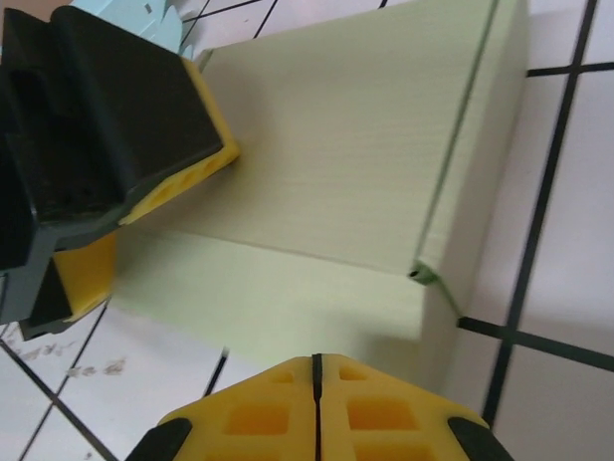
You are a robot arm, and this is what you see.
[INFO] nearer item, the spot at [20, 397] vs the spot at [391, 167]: the spot at [391, 167]
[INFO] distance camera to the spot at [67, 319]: 168 millimeters
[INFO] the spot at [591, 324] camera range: 104 millimeters
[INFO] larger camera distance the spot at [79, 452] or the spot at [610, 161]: the spot at [79, 452]
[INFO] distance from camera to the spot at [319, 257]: 103 millimeters
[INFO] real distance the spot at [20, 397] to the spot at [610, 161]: 302 millimeters
